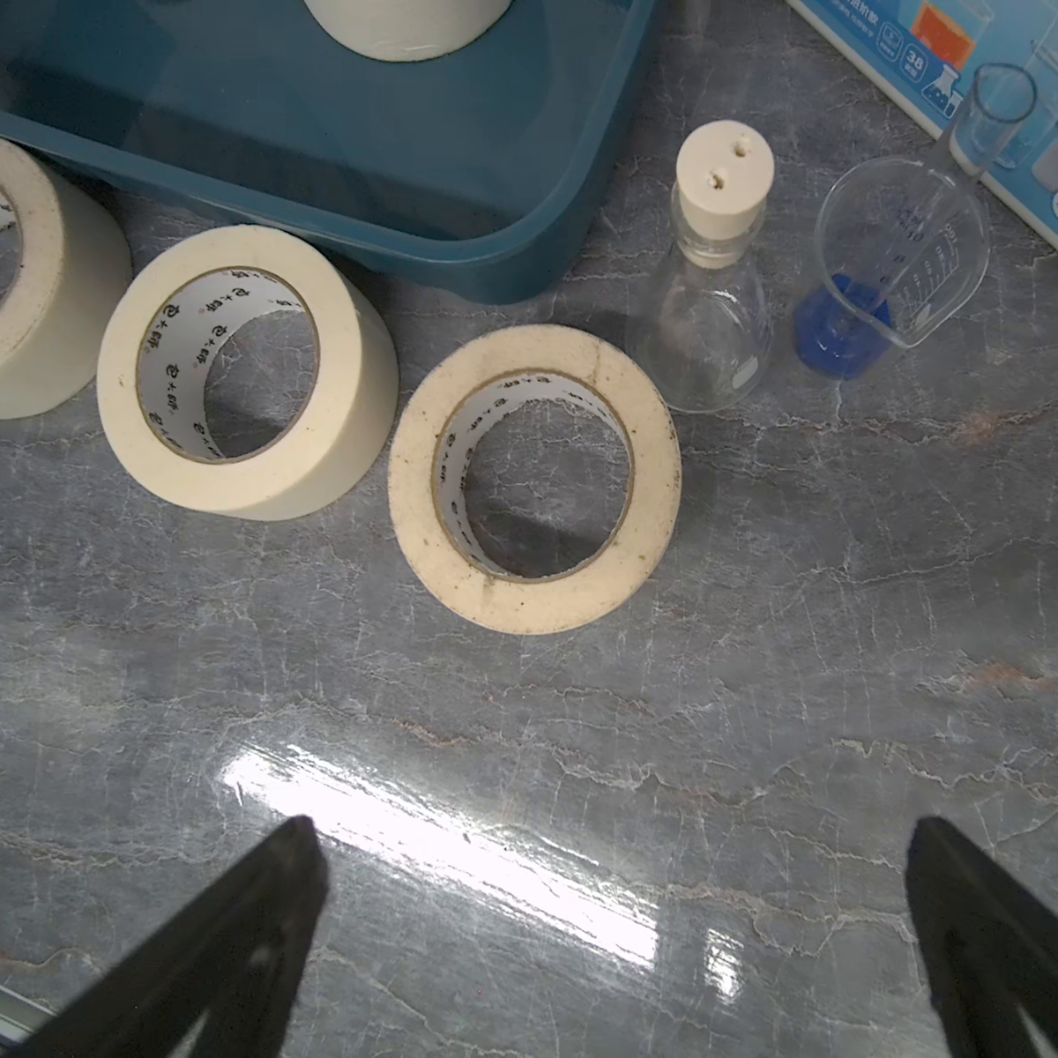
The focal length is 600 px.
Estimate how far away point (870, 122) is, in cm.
28.4
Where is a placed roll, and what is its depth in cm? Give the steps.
Position in the image: (522, 365)
Opposite edges: (535, 325), (535, 633)
Span in the image = 633 - 325 = 308 px
Actual span ≈ 11.5 cm
Depth = focal length * actual span / span in the image = 600 * 11.5 / 308 = 22.4 cm
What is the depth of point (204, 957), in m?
0.072
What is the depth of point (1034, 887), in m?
0.238
